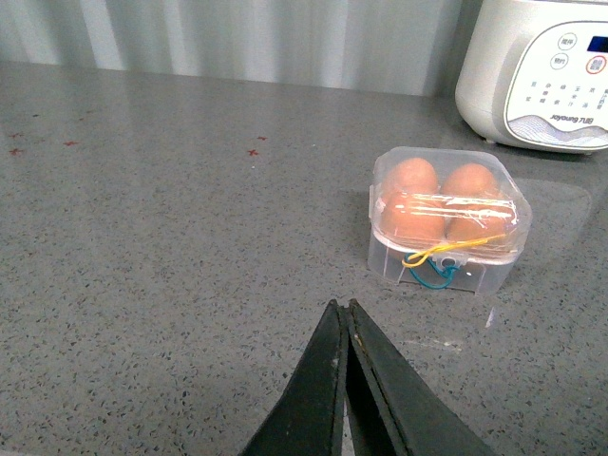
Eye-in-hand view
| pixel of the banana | Not visible. |
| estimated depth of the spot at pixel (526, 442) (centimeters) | 17.8 |
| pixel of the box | (446, 218) |
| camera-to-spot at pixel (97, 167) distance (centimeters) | 38.6 |
